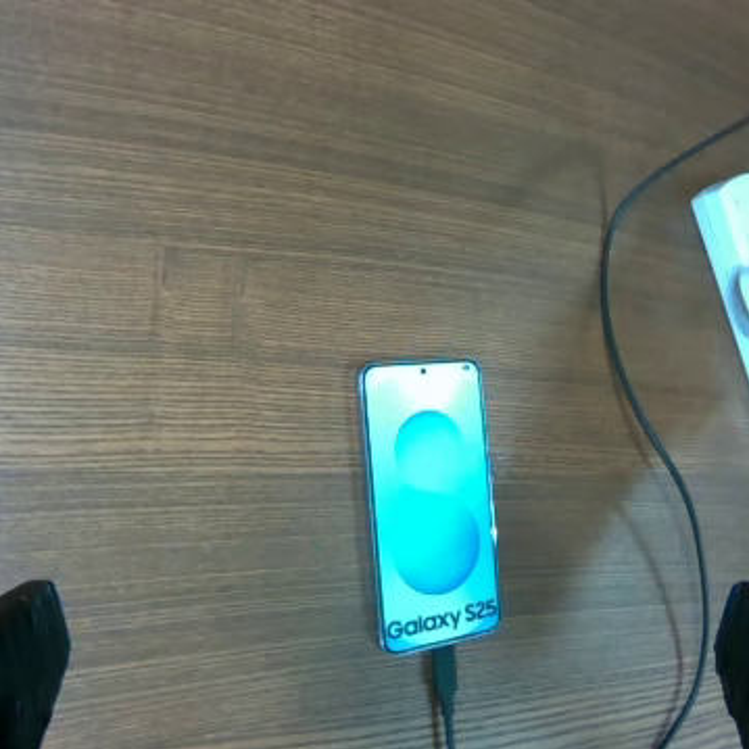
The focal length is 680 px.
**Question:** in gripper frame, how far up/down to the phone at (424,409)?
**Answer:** 0.10 m down

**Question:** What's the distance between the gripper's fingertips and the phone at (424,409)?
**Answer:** 0.26 m

